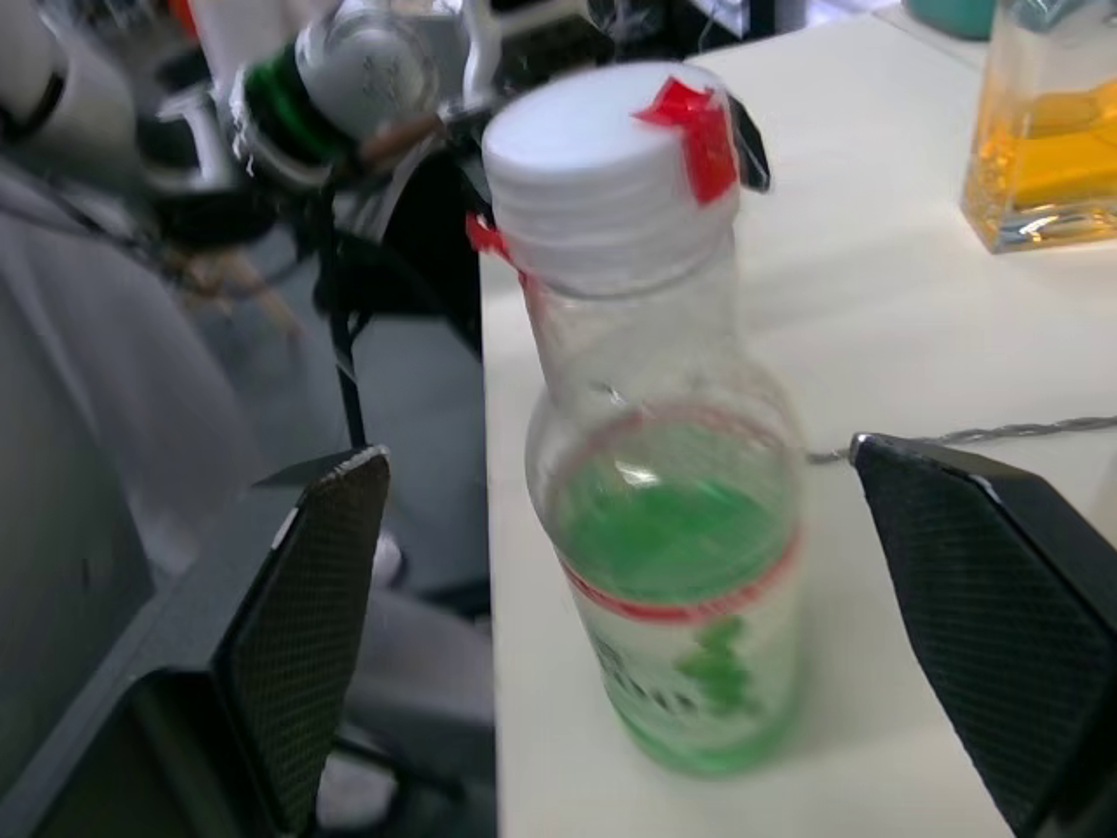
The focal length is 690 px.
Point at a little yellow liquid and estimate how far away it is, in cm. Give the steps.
Location: (1041, 178)
Opposite edges: (1040, 96), (1040, 245)
Size in the image = 245 - 96 = 149 px
Physical size ≈ 7.6 cm
Distance = focal length · physical size / size in the image = 690 · 7.6 / 149 = 35.2 cm
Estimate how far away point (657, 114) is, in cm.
10.0
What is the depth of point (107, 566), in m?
0.277
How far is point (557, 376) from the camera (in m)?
0.138
